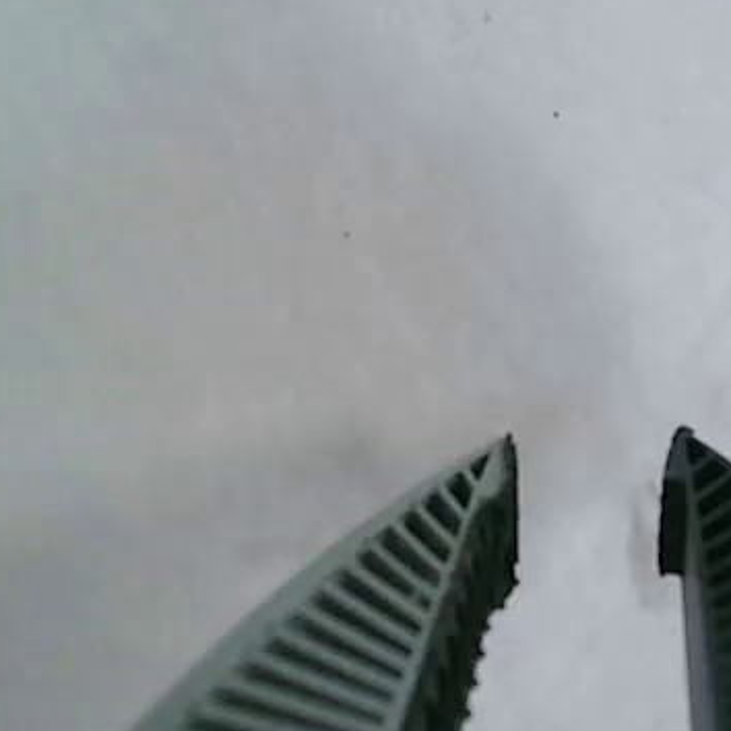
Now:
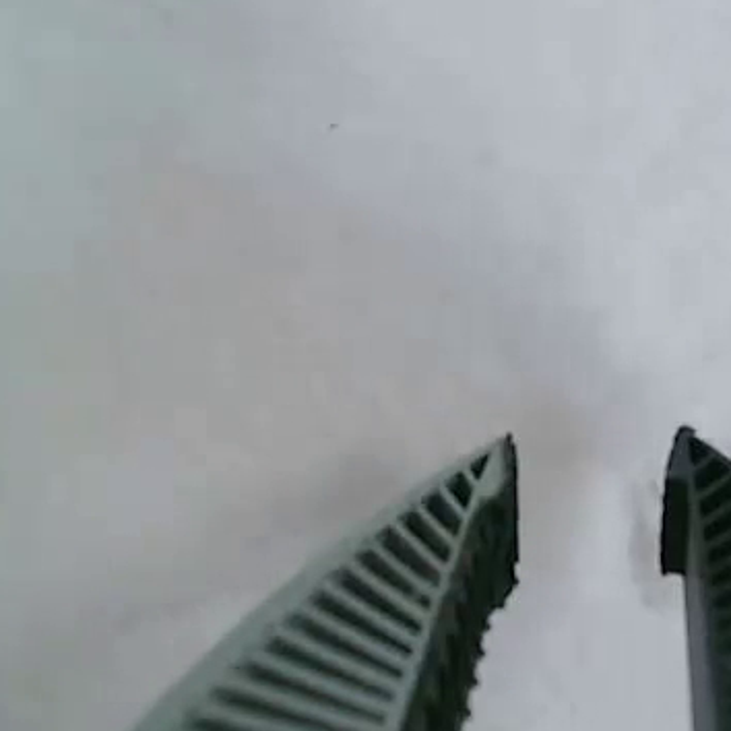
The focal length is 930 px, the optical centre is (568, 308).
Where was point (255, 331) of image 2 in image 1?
[430, 298]
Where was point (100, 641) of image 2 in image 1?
[211, 573]
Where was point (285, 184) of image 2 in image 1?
[489, 161]
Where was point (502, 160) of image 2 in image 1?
[706, 183]
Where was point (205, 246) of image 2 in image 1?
[398, 205]
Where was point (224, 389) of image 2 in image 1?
[388, 348]
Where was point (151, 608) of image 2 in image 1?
[271, 550]
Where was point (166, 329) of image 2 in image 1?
[342, 277]
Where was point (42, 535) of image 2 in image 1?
[174, 456]
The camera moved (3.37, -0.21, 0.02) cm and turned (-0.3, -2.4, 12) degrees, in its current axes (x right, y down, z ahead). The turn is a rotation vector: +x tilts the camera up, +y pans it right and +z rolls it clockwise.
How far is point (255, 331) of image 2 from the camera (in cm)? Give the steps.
Match in image 1: (430, 298)
Lens distortion: small
Without the rotation = (430, 298) rotated by (0.3, 2.4, -12) degrees = (470, 318)
Parallax in x = 470 - 255 = 215 px
Pixels from centre = 470 - 568 = -98 px
Depth = (focal length · move right - pixels from centre · move ahead) / parallax = (930 · 3.37 - (-98) · 0.02) / 215 = (3134.1 - (-1.96)) / 215 = 3136.06 / 215 = 14.6 cm
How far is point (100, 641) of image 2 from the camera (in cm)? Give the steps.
Match in image 1: (211, 573)
Lens distortion: small
Without the rotation = (211, 573) rotated by (0.3, 2.4, -12) degrees = (316, 628)
Parallax in x = 316 - 100 = 216 px
Pixels from centre = 316 - 568 = -252 px
Depth = (focal length · move right - pixels from centre · move ahead) / parallax = (930 · 3.37 - (-252) · 0.02) / 216 = (3134.1 - (-5.04)) / 216 = 3139.14 / 216 = 14.5 cm
